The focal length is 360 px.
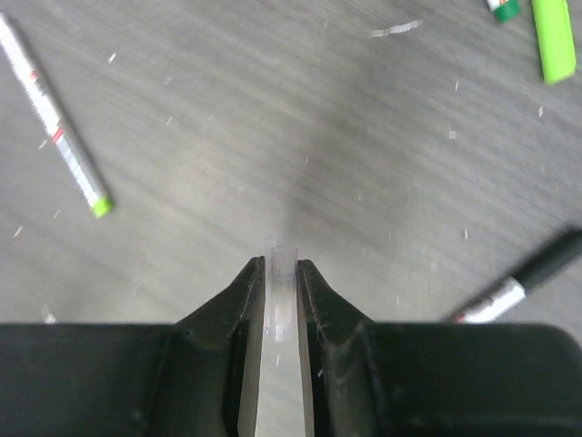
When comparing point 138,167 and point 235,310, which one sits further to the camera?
point 138,167

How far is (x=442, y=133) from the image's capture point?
0.614 ft

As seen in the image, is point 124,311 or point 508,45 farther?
point 124,311

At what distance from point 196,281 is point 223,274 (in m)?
0.019

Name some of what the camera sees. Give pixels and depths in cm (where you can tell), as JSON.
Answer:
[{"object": "short clear pen cap", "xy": [282, 291]}, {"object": "light green cap", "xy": [555, 36], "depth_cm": 16.2}, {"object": "black pen", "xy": [532, 273], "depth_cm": 18.5}]

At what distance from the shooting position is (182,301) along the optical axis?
234mm

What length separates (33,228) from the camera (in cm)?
24.1

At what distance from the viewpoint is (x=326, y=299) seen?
0.096 m

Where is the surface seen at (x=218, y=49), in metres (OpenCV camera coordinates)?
(-0.037, -0.096, 0.197)

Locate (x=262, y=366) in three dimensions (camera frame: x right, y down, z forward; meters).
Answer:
(-0.016, 0.094, 0.234)

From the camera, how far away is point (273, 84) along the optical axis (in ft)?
0.644

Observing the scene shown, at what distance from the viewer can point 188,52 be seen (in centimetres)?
20.0

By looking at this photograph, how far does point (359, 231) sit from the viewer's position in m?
0.205

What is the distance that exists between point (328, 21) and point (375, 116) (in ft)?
0.180

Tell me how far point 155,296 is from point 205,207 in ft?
0.238

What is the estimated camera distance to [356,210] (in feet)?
0.666

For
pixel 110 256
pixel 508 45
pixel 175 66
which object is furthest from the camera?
pixel 110 256

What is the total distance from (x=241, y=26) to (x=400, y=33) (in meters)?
0.084
